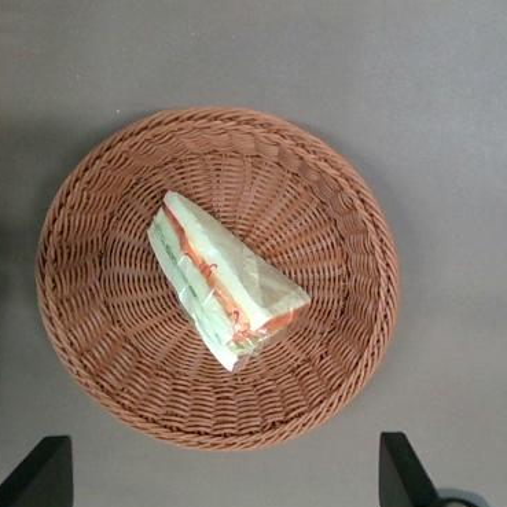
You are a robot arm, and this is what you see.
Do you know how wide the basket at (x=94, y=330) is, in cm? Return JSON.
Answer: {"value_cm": 28.7}
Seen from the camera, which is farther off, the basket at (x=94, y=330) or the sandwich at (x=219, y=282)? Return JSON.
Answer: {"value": "basket"}
